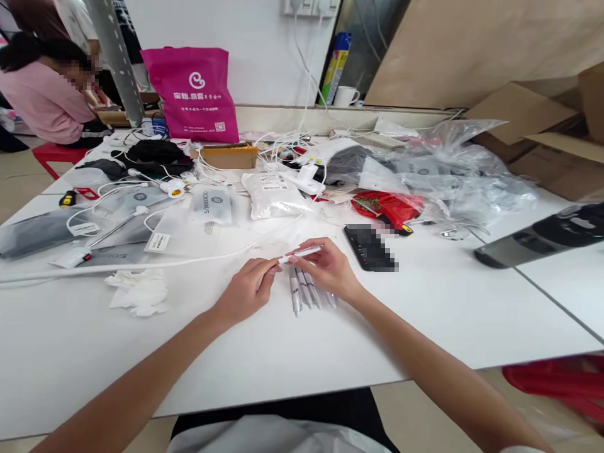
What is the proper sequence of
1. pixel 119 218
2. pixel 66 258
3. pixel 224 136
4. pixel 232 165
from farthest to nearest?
pixel 224 136 > pixel 232 165 > pixel 119 218 > pixel 66 258

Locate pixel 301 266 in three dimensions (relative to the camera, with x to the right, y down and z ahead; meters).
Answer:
(-0.003, 0.092, 0.349)

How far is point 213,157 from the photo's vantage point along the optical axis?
640mm

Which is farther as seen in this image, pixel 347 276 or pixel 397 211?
pixel 397 211

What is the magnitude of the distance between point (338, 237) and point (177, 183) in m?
0.504

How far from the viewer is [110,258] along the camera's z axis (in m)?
0.333

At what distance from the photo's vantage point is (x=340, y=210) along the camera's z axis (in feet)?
2.006

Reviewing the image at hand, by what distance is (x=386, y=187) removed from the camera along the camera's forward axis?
2.025 ft

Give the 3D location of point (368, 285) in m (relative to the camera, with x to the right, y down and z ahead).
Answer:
(0.147, 0.177, 0.476)

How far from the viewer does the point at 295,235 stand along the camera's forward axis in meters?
0.508

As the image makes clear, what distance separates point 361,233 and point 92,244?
62.0 centimetres

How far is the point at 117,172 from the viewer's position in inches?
20.76

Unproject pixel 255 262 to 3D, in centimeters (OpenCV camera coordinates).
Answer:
(-8.5, 8.6, 35.1)

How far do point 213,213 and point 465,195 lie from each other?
0.686m

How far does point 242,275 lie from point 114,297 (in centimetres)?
24.6

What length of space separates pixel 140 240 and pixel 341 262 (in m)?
0.419

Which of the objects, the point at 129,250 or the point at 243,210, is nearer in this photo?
the point at 129,250

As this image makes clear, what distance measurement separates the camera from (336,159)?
67.4 centimetres

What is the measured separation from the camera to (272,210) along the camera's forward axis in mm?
516

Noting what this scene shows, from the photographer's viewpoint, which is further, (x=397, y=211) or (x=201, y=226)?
(x=397, y=211)

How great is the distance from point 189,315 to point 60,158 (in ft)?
6.218

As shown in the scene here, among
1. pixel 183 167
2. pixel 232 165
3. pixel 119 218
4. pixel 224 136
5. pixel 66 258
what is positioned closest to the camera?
pixel 66 258

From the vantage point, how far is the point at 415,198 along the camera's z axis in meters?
0.590
